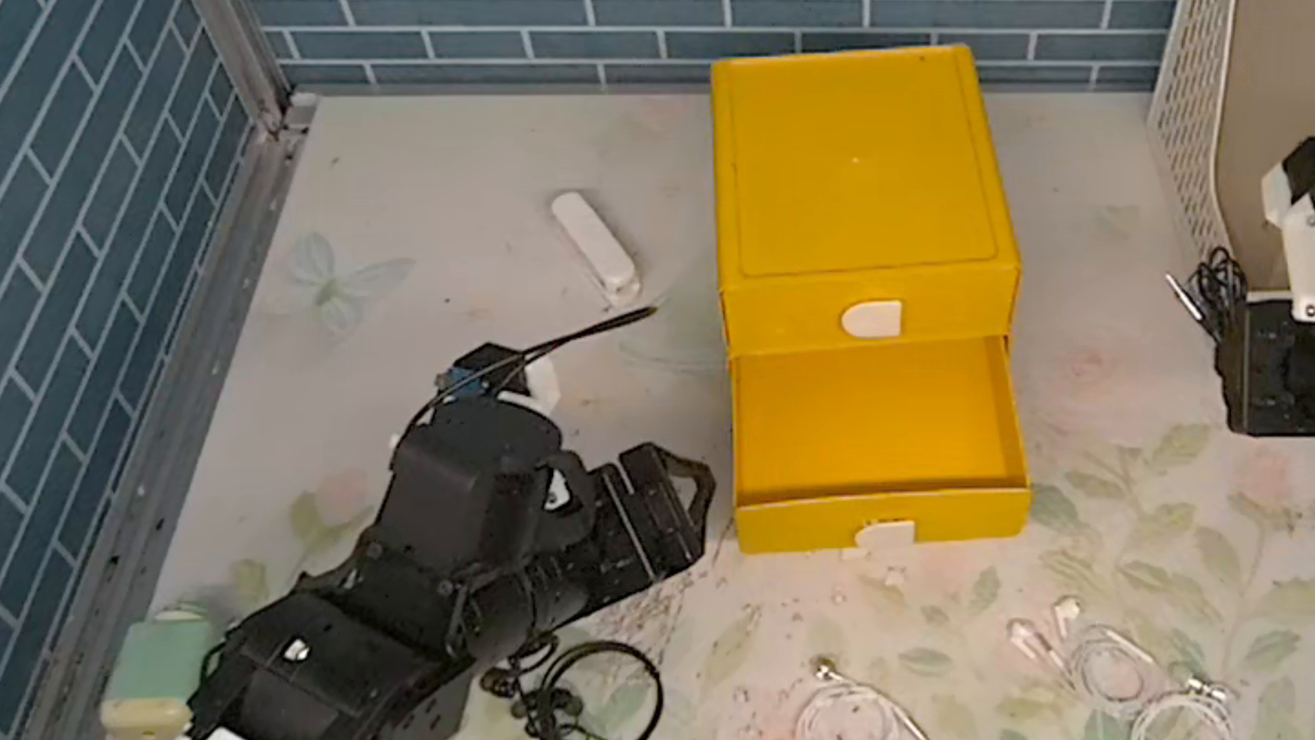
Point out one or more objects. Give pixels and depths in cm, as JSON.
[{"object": "yellow drawer cabinet", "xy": [866, 207], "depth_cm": 86.4}, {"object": "black earphones lower coil", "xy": [536, 708], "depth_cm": 86.8}, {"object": "small white rectangular device", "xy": [605, 253], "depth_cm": 108.3}, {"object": "white earphones left coil", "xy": [844, 726], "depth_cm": 86.7}]
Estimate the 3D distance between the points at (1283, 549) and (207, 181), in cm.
93.7
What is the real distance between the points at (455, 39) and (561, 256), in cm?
26.4
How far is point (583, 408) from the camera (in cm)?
103.0
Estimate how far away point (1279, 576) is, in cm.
94.2
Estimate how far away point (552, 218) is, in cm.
110.7
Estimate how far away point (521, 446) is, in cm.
58.3
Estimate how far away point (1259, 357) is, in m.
0.65
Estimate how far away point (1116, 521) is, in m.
0.96
